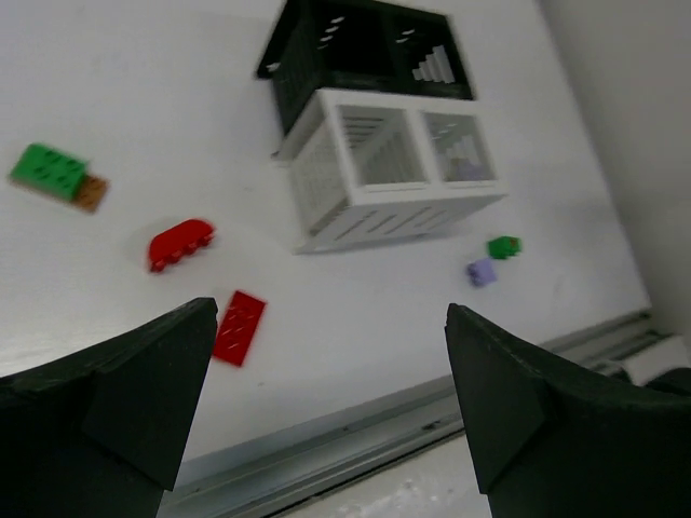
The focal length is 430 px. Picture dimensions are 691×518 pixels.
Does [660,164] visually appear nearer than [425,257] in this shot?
No

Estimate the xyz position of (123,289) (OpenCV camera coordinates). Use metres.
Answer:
(-0.188, 0.023, 0.358)

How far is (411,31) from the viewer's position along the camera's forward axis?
451mm

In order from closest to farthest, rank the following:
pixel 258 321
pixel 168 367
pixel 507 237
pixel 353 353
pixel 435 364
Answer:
pixel 168 367 → pixel 258 321 → pixel 353 353 → pixel 435 364 → pixel 507 237

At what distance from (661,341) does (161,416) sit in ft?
2.743

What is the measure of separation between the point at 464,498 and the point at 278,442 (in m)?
0.220

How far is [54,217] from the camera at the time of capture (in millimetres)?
348

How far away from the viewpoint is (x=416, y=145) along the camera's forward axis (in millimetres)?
383

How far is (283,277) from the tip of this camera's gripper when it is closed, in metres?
0.285

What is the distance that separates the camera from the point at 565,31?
842 mm

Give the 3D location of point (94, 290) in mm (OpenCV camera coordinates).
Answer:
(-207, 23, 347)

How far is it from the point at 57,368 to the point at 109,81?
0.406 m

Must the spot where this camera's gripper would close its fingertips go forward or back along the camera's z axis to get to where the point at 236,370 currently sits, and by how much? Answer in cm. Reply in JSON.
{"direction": "forward", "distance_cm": 23.4}

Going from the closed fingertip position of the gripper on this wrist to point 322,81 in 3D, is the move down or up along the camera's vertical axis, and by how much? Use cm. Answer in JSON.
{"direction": "up", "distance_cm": 16.8}

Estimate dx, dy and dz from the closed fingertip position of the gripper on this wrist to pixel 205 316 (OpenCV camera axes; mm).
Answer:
(-40, 1, -9)

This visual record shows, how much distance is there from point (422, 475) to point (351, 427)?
0.307 ft

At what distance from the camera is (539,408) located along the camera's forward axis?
0.076 meters

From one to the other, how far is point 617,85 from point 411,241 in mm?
575

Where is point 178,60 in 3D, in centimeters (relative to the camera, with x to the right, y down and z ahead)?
(-17.4, -21.1, 43.9)

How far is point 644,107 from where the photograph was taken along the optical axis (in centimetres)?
74.0

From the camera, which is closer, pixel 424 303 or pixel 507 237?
pixel 424 303

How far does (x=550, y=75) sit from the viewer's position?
785 millimetres

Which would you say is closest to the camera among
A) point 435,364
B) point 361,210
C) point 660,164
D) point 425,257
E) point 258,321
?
point 361,210

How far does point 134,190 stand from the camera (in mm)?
383

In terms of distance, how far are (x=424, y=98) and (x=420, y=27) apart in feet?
0.336

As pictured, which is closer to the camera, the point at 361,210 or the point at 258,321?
the point at 361,210

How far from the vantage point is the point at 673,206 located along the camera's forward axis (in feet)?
2.363
